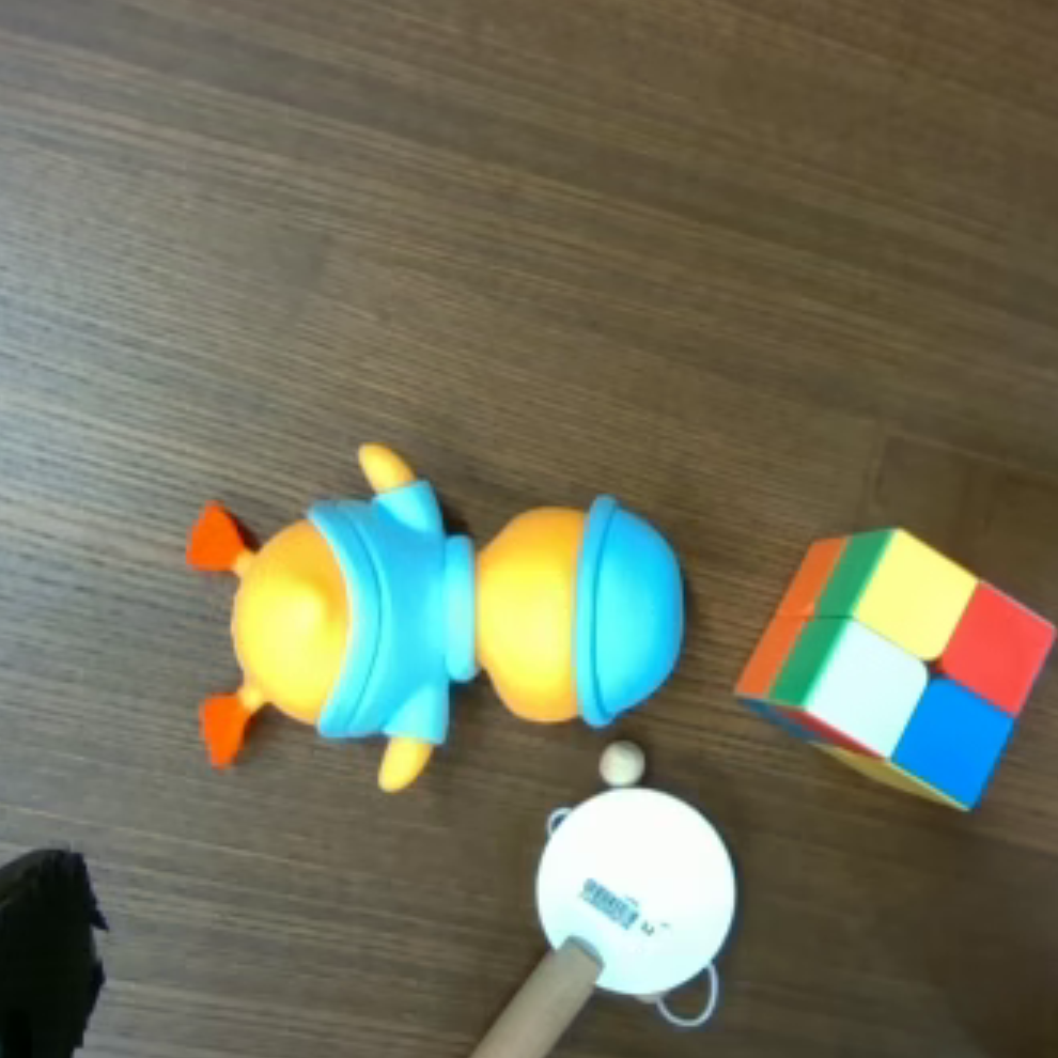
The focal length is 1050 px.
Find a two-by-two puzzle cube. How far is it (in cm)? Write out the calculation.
Position in the image: (899, 658)
Edges: (784, 600), (1011, 720)
Size in pixels = sqrt((1011 - 784)^2 + (720 - 600)^2) = 257 px
Real size ≈ 6.3 cm
Distance from the camera = focal length * real size / size in pixels = 1050 * 6.3 / 257 = 25.7 cm
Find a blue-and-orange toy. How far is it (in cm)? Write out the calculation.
Position in the image: (379, 610)
Edges: (231, 629), (681, 595)
Size in pixels = sqrt((681 - 231)^2 + (629 - 595)^2) = 451 px
Real size ≈ 10.0 cm
Distance from the camera = focal length * real size / size in pixels = 1050 * 10.0 / 451 = 23.3 cm
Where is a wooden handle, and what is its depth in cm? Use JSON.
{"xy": [556, 992], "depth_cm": 25.5}
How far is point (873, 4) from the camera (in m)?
0.313
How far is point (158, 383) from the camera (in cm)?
26.3
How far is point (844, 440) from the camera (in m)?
0.299
